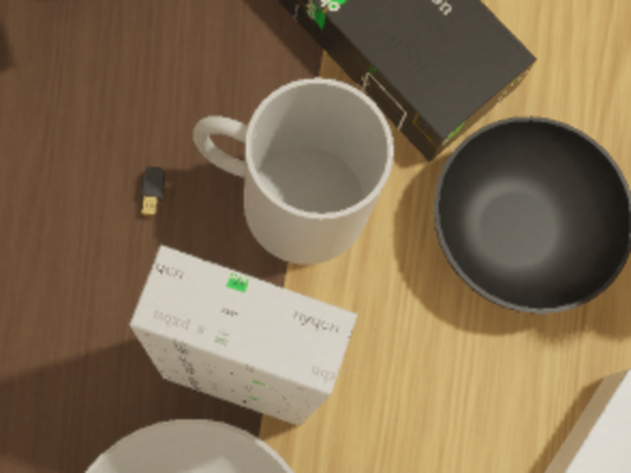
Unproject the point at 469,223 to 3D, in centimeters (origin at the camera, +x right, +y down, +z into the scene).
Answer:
(10.6, -0.8, 59.7)

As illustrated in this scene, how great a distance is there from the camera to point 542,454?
55.9 cm

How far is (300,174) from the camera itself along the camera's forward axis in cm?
59.7

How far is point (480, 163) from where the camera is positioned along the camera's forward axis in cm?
59.9

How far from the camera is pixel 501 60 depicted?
0.593 metres

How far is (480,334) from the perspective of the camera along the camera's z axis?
22.80 inches

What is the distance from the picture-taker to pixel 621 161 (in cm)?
62.6

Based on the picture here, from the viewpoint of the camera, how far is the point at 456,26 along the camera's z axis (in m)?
0.597

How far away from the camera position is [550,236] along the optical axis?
0.600 meters

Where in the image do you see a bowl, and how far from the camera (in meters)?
[533, 215], 0.603 meters

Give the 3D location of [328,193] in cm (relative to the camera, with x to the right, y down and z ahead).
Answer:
(0.9, -2.9, 59.4)
